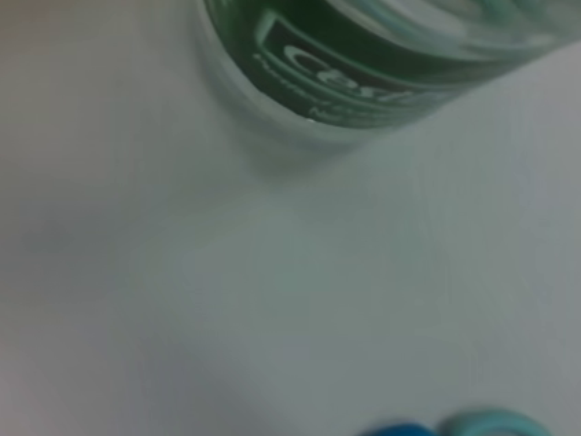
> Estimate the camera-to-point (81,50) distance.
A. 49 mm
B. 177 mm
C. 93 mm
B.
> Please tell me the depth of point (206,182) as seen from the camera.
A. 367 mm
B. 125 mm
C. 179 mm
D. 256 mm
C.
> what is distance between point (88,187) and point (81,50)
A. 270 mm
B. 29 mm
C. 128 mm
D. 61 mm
B.
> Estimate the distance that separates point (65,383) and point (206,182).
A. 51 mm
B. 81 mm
A.
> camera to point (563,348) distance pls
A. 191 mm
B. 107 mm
A.
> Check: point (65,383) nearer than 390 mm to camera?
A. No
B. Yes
B.
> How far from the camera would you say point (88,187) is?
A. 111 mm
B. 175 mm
B.
